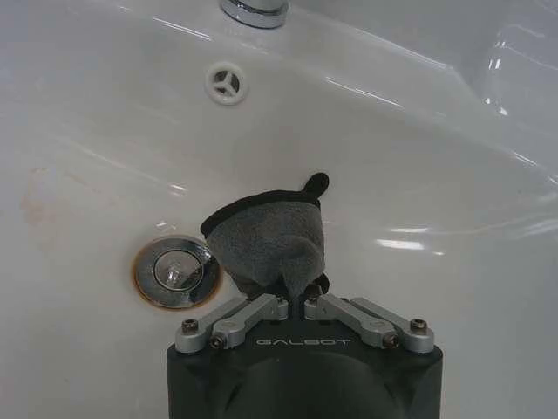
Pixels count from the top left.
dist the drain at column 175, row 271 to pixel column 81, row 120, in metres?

They're about 0.13 metres apart.

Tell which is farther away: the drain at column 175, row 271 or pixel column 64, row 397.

That would be the drain at column 175, row 271.

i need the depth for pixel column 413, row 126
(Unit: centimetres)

It's about 23 centimetres away.

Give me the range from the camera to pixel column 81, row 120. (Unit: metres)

It's 0.24 metres away.

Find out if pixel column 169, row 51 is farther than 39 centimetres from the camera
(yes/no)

no

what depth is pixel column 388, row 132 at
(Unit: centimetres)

It's roughly 23 centimetres from the lens.

